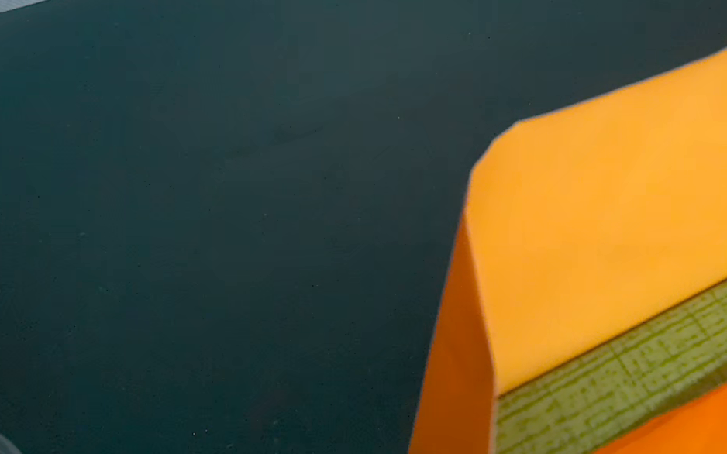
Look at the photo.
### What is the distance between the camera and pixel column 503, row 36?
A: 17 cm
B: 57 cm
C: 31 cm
C

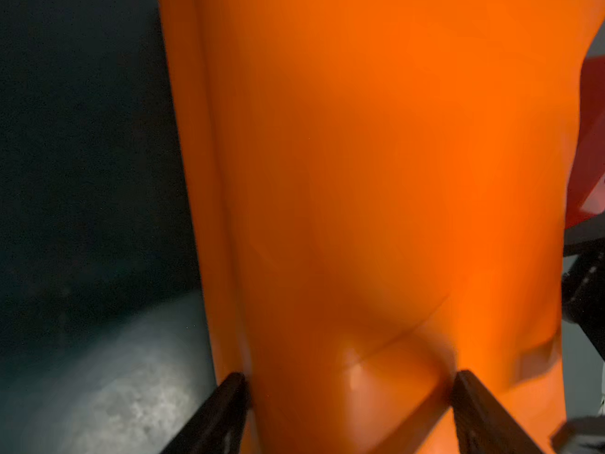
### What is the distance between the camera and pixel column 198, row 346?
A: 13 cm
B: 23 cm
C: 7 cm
A

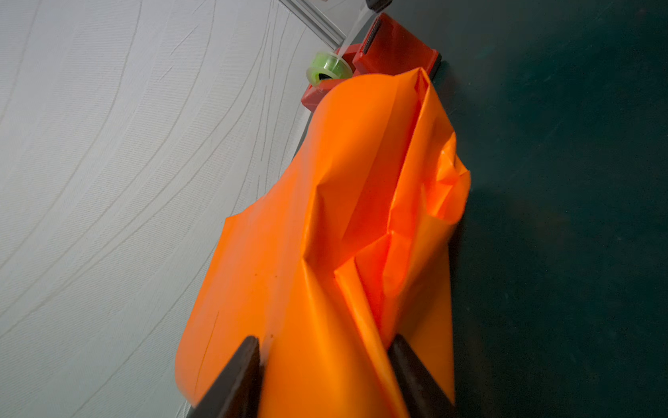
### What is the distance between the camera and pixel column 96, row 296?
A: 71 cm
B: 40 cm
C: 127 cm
B

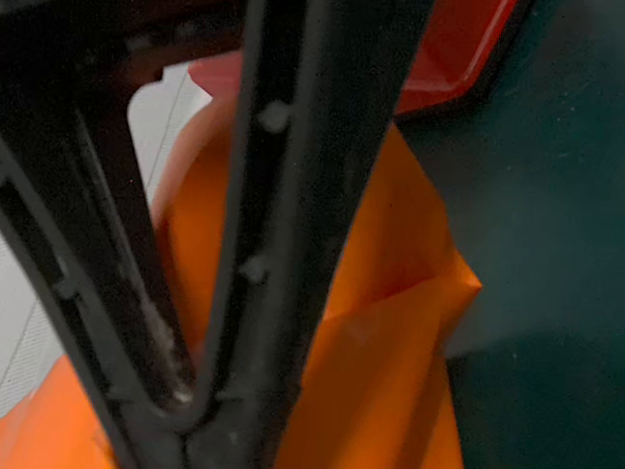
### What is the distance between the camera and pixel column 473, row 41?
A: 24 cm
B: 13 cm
A

